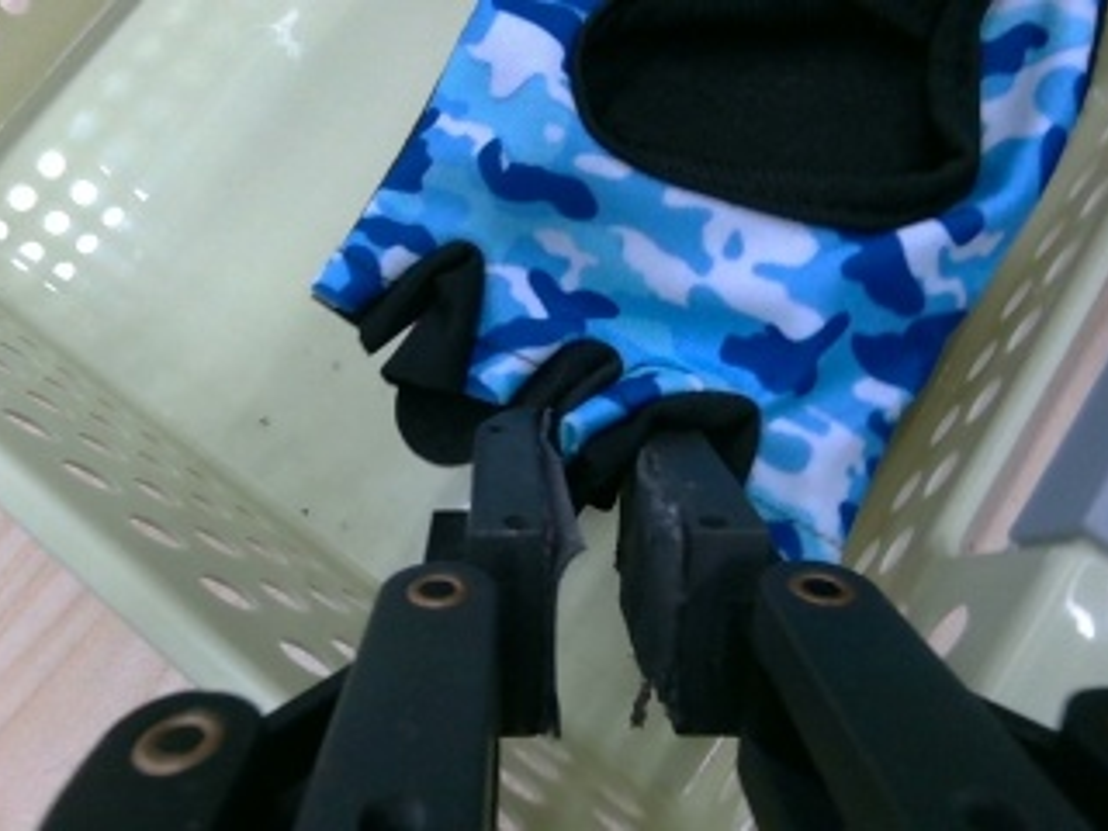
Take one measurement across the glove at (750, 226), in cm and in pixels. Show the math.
True size: about 7.7 cm
Endpoints: (412, 137), (981, 288)
Apparent size = sqrt((981 - 412)^2 + (288 - 137)^2) = 589 px
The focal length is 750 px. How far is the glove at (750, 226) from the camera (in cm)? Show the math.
Depth = focal length * true size / apparent size = 750 * 7.7 / 589 = 9.8 cm
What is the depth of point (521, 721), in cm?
7.3
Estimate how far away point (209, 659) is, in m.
0.084
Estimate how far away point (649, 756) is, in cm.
15.0
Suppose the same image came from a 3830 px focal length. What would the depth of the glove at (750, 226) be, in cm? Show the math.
Depth = focal length * true size / apparent size = 3830 * 7.7 / 589 = 50.1 cm
